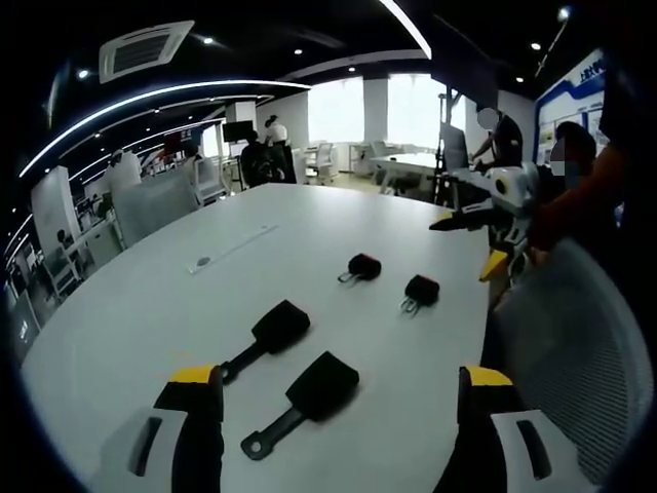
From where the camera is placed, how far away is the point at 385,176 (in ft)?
7.116

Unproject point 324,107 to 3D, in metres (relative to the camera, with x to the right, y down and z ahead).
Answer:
(-0.333, -3.678, 4.191)

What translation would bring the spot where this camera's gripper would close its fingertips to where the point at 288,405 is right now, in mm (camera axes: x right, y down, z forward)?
(-60, 101, 87)

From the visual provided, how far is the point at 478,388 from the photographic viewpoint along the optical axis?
6.9cm

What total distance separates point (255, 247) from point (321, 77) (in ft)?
17.588

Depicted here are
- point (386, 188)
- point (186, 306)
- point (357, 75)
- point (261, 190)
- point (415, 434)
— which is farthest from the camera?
point (357, 75)

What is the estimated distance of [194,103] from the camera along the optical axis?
3.376 m

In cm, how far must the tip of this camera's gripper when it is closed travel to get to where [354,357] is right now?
15.4

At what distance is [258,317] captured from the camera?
1.036 ft

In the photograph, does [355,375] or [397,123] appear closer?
[355,375]

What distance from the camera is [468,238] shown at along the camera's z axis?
1.675 ft

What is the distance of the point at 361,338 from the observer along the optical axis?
282 mm

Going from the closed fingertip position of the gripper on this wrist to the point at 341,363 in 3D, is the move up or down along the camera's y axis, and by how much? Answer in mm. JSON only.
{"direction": "down", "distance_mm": 50}

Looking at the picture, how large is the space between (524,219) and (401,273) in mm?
242

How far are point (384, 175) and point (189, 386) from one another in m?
2.603

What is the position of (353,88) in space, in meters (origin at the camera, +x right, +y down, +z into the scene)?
(0.324, -3.861, 3.691)

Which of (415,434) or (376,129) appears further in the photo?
(376,129)

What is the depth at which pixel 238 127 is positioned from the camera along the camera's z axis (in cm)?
279.4

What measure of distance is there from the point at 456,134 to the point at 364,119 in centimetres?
403.3

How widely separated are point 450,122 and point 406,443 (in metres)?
1.124

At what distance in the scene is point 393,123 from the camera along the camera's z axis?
3.747 m

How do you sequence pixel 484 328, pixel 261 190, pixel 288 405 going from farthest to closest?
pixel 261 190 > pixel 484 328 > pixel 288 405

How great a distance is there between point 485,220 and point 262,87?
594.2cm

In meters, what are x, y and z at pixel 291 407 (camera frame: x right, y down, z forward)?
(-0.053, 0.160, 0.199)

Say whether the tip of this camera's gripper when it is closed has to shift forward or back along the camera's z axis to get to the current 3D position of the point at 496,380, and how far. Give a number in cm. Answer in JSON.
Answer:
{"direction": "back", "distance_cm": 4.7}

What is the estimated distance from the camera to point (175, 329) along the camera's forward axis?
0.934 ft

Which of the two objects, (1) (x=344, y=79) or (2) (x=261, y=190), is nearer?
(2) (x=261, y=190)
